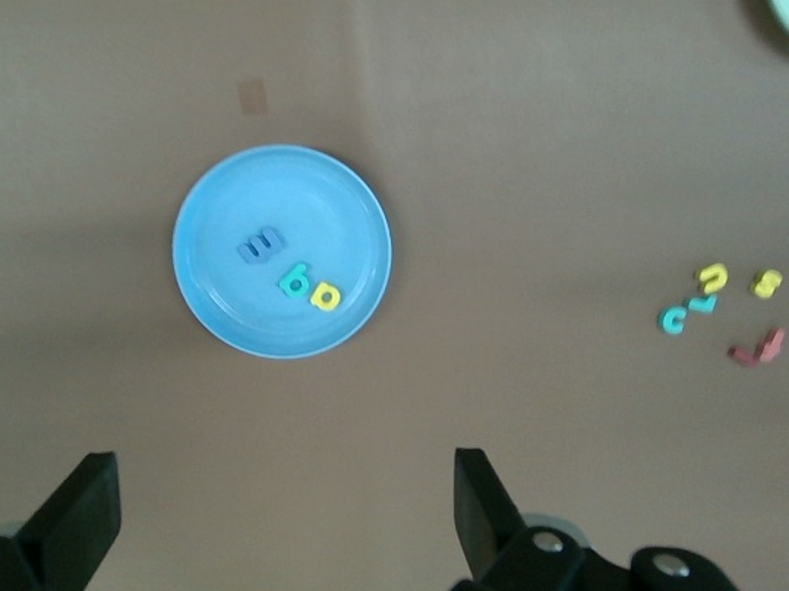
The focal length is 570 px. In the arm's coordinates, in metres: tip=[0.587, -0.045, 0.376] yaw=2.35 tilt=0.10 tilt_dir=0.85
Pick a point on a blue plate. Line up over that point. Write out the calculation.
Blue plate: at (283, 243)
Going straight down, the gripper lands at: (311, 236)
Gap right in the picture: about -0.026 m
Gap up in the picture: about -0.005 m
Picture right, in the arm's axes = (cos(yaw), sin(yaw)) = (cos(2.35), sin(2.35)) = (-0.703, 0.711)
Picture up, in the arm's axes = (-sin(yaw), cos(yaw)) = (-0.711, -0.703)
Move = gap right * picture right + gap up * picture up = -0.026 * (-0.703, 0.711) + (-0.005) * (-0.711, -0.703) = (0.022, -0.015) m
New position = tip + move = (0.587, -0.045) + (0.022, -0.015) = (0.609, -0.060) m
Distance to move = sqrt(0.022^2 + (-0.015)^2) = 0.027 m
Already lined up (within 0.02 m)? 0.027 >= 0.02, so no
